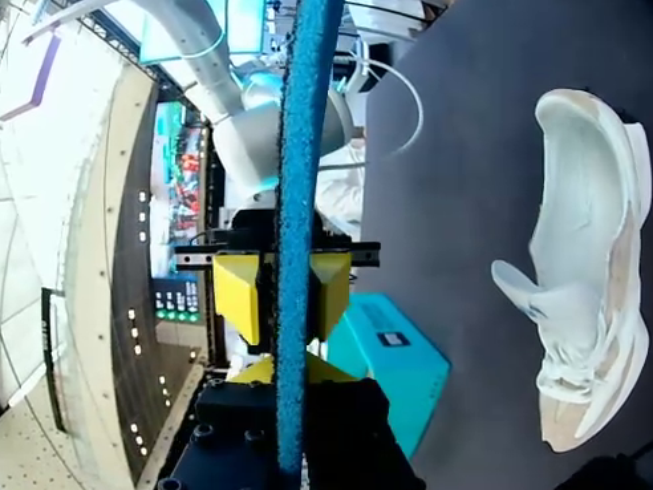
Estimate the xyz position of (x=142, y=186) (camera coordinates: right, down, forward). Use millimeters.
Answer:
(-3909, -1280, 5004)

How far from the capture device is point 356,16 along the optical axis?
1.54 m

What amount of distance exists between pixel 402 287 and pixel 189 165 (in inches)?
240.04

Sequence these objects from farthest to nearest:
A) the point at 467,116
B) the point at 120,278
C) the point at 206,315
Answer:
1. the point at 206,315
2. the point at 120,278
3. the point at 467,116

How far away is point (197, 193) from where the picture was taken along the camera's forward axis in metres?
5.67

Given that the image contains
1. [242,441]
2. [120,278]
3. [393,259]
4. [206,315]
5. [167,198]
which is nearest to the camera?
[242,441]

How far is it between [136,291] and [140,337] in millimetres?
1067

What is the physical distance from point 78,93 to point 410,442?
18.525ft

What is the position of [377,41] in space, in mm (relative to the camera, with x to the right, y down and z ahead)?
(460, -1610, 1792)

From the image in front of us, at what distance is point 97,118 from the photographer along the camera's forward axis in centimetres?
342.5

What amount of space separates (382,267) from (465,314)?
1.292ft

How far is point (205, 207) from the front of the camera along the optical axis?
583.2 cm

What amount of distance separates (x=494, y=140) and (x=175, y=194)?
248.83 inches

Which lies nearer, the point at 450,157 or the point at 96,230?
the point at 450,157

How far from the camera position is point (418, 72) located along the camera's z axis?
1.727ft

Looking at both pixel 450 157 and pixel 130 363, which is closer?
pixel 450 157

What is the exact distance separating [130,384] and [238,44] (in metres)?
6.23

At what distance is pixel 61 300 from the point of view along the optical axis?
9.503 ft

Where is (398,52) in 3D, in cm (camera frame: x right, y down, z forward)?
(74.5, -181.3, 215.6)

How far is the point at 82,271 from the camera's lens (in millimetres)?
3465

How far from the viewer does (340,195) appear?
1.46 metres

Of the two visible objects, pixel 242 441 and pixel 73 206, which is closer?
pixel 242 441

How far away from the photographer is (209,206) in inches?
235.40
